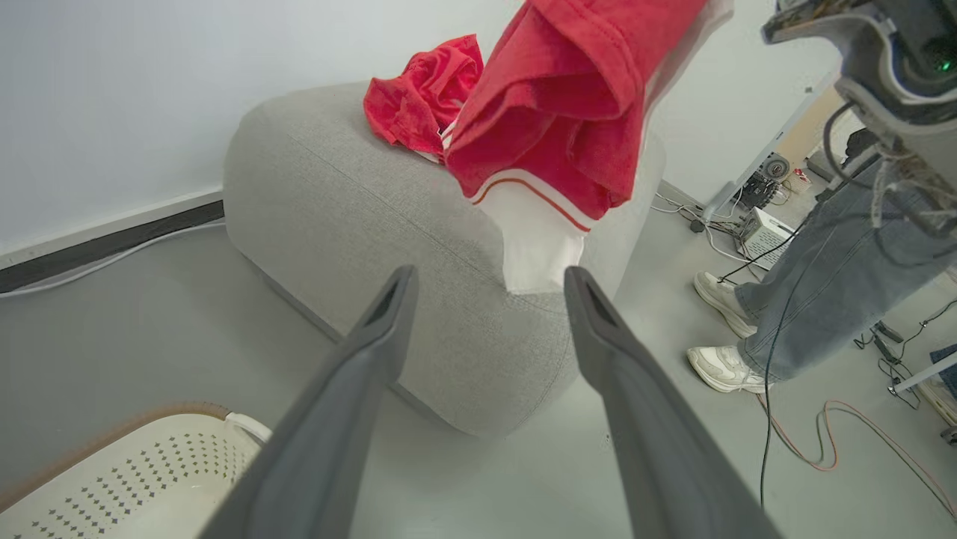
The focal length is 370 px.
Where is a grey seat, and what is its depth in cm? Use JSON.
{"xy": [347, 210], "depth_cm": 38.7}
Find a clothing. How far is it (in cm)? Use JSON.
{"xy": [413, 102], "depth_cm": 39.6}
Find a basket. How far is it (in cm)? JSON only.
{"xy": [140, 485], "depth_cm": 33.2}
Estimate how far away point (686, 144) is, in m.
1.491
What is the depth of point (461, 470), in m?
0.494
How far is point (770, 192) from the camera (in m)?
1.959
